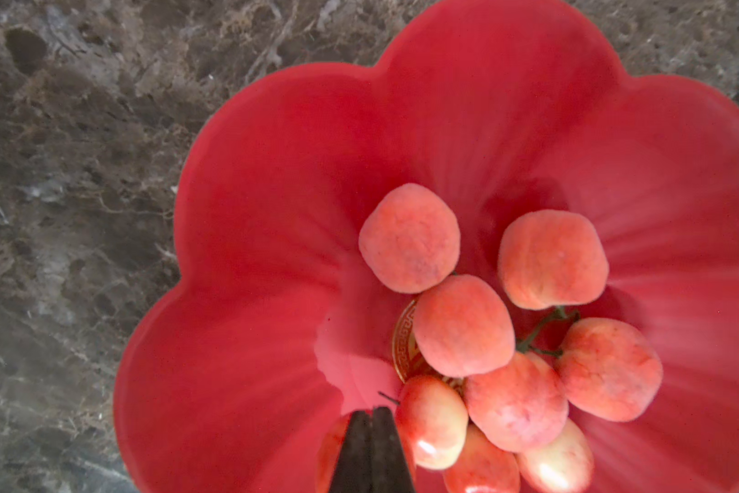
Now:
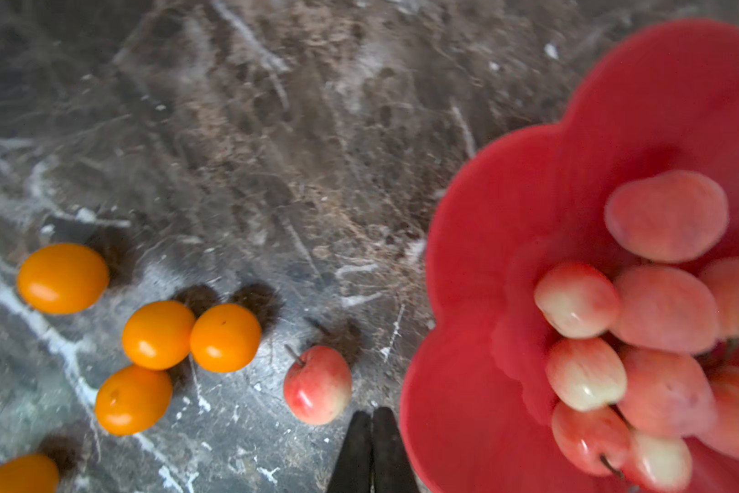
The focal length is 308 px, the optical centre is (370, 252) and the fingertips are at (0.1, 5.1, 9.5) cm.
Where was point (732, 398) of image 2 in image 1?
[583, 368]
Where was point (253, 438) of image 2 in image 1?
out of view
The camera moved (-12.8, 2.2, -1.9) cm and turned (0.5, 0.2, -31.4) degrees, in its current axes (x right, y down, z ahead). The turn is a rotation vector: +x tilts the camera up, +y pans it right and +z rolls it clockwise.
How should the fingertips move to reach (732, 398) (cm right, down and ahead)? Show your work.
Match in image 1: (583, 368)
Lens distortion: small
Corrected for the turn = (583, 368) rotated by (-0.5, -0.2, 31.4) degrees = (490, 465)
Disparity in x = 490 − 732 = -242 px
Pixels from centre = 490 − 370 = 120 px
Depth = (focal length × move right − pixels from centre × move ahead) / disparity = (308 × (-12.8) − 120 × (-1.9)) / (-242) = (-3942.4 − (-228)) / (-242) = -3714.4 / (-242) = 15.3 cm
Right of the camera ≈ 18.1 cm
Down from the camera ≈ 6.8 cm
From the fingertips = (right, down, depth) − fingertips = (18.1, 6.8, 15.3) − (0.1, 5.1, 9.5) = (18.0, 1.7, 5.8) cm
Between the fingers? no
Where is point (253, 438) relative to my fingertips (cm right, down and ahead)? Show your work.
Match in image 1: out of view, so can't triangulate
Depth ≈ 18.8 cm
Right of the camera ≈ -7.2 cm
Down from the camera ≈ 10.7 cm
From the fingertips = (right, down, depth) − fingertips = (-7.2, 10.7, 18.8) − (0.1, 5.1, 9.5) = (-7.3, 5.6, 9.3) cm
Between the fingers? no
